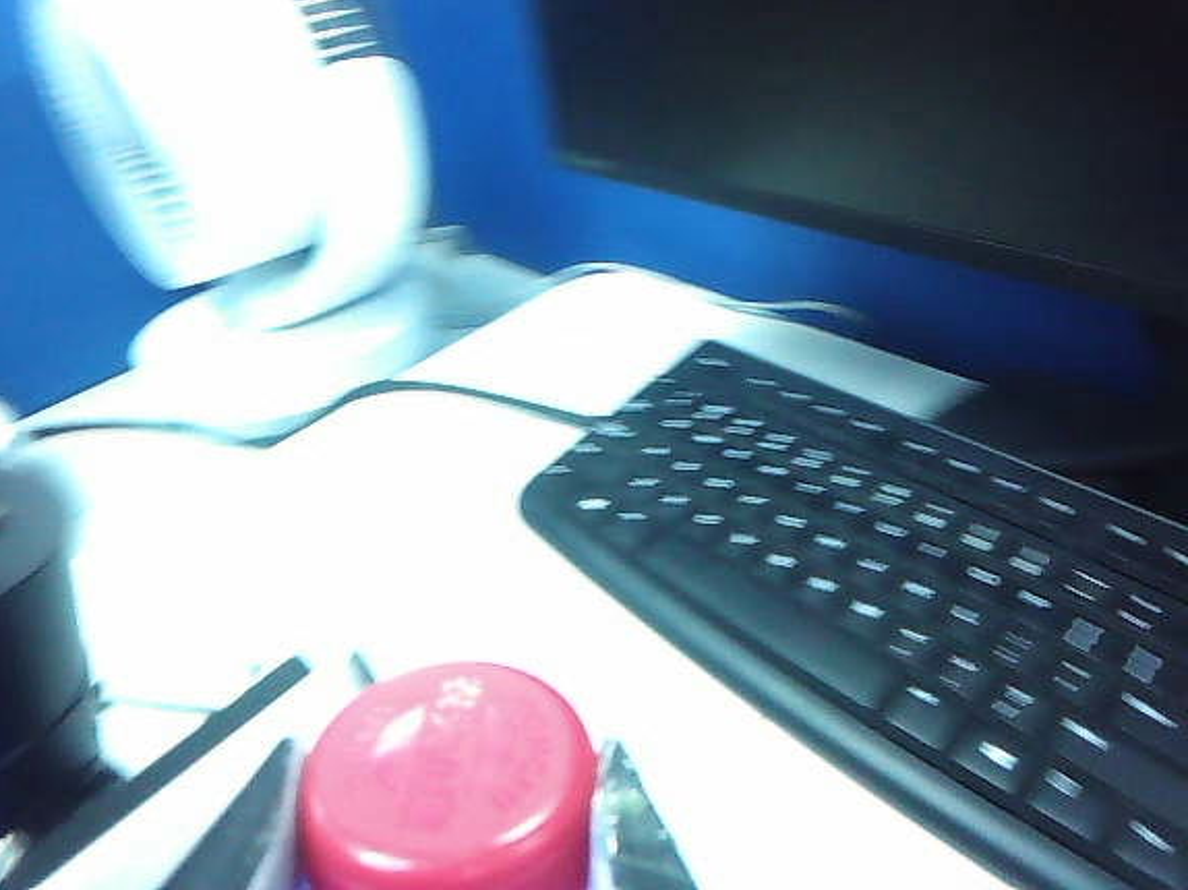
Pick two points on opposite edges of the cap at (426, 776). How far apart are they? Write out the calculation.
True size ≈ 2.8 cm
Opposite edges: (303, 776), (597, 776)
Size in the image = 597 - 303 = 294 px
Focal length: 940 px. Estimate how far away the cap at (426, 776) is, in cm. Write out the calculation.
Distance = focal length · true size / size in the image = 940 · 2.8 / 294 = 9.0 cm
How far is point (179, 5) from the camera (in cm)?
52.1
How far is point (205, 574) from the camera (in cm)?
45.6
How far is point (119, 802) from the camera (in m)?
0.147
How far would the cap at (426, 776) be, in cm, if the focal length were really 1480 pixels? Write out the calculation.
Distance = focal length · true size / size in the image = 1480 · 2.8 / 294 = 14.1 cm
